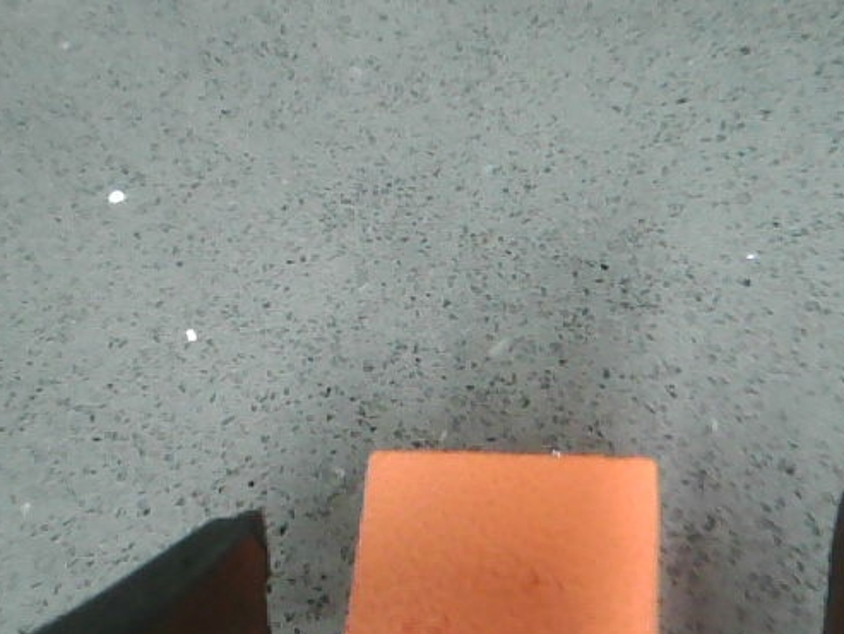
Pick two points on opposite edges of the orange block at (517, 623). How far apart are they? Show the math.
Physical size ≈ 5.9 cm
Endpoints: (348, 617), (656, 629)
Apparent size = √((656 - 348)² + (629 - 617)²) = 308 px
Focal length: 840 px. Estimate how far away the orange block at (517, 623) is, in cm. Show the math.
Distance from the camera = focal length × physical size / apparent size = 840 × 5.9 / 308 = 16.1 cm
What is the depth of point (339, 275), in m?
0.265
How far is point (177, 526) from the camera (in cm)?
24.1
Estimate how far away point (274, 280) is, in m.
0.267
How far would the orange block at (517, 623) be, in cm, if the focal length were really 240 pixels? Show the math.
Distance from the camera = focal length × physical size / apparent size = 240 × 5.9 / 308 = 4.6 cm
